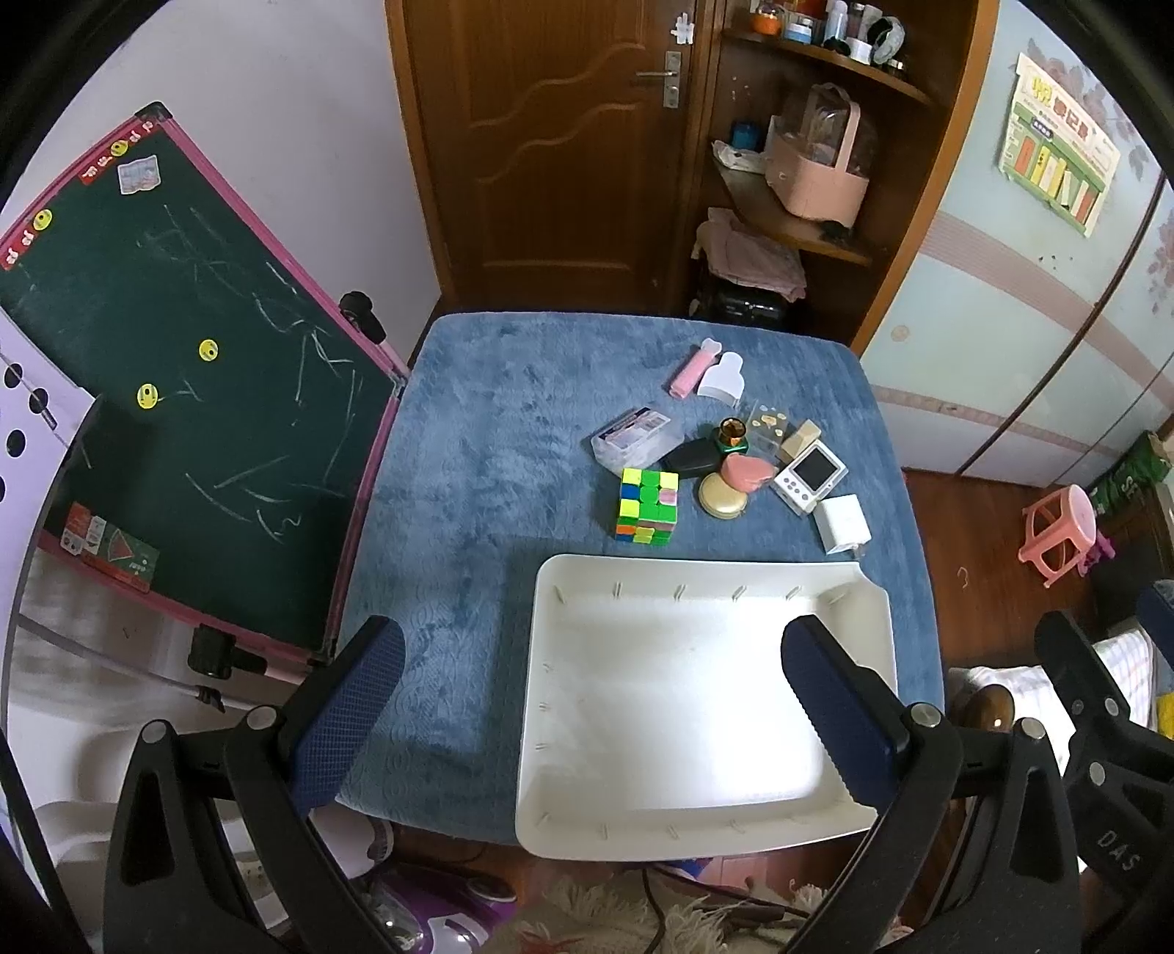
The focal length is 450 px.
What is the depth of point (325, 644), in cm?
51.6
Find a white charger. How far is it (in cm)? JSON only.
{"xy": [842, 523], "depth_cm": 42.4}
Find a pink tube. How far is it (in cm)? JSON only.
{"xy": [692, 371], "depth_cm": 52.9}
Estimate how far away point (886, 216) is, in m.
0.62
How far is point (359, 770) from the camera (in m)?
0.32
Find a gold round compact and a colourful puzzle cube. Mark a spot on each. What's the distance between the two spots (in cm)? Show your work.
Gold round compact: pixel (723, 496), depth ~ 45.2 cm
Colourful puzzle cube: pixel (648, 505), depth ~ 40.7 cm
Difference in the image plane ~ 8.6 cm
Depth difference = 45.2 - 40.7 = 4.5 cm
Distance = sqrt(difference in the image plane**2 + depth difference**2) = sqrt(8.6**2 + 4.5**2) = 9.7 cm
